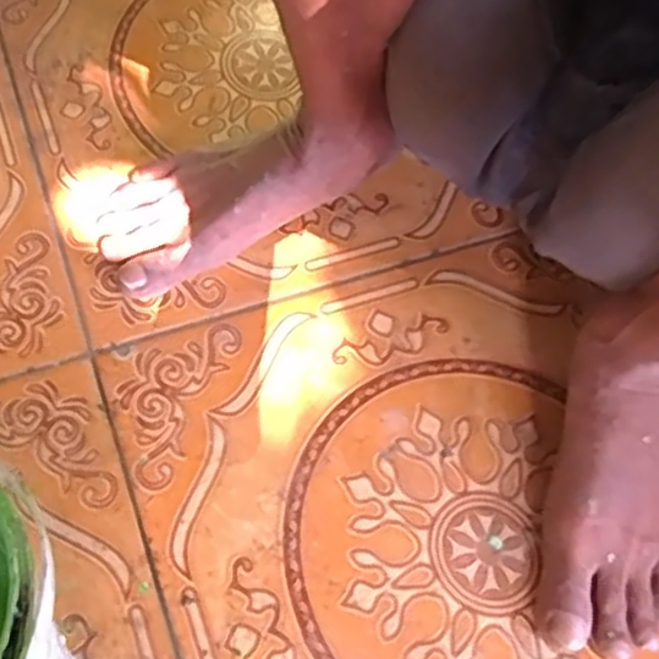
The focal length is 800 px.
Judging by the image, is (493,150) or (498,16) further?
(493,150)

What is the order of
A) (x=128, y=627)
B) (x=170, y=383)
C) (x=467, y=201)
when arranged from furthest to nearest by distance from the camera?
(x=467, y=201) → (x=170, y=383) → (x=128, y=627)

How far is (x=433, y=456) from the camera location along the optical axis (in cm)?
54.6

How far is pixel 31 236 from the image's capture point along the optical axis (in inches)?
21.52

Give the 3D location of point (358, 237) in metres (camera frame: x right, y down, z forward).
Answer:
(0.020, -0.069, 0.601)

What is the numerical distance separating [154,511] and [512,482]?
0.233 metres

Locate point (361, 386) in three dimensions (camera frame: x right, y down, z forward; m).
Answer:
(0.019, 0.038, 0.556)

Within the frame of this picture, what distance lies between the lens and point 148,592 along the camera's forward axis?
18.69 inches

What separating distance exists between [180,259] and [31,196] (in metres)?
0.129

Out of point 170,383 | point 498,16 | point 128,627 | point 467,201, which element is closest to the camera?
point 498,16

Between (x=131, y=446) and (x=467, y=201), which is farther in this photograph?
(x=467, y=201)

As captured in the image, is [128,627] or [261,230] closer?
[128,627]

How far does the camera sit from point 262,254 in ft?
1.909

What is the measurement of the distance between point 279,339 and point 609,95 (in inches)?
9.74

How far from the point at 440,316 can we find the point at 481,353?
0.122 feet

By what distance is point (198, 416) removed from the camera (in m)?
0.522

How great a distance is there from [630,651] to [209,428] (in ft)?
0.909

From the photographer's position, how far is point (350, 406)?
54.8 centimetres

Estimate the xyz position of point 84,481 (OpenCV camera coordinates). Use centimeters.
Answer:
(-15.4, 9.6, 49.0)

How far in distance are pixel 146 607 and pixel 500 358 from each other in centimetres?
29.0

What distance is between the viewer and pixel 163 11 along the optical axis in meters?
0.651

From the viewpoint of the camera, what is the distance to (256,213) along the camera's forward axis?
54.0 centimetres

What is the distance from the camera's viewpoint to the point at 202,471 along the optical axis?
510 millimetres
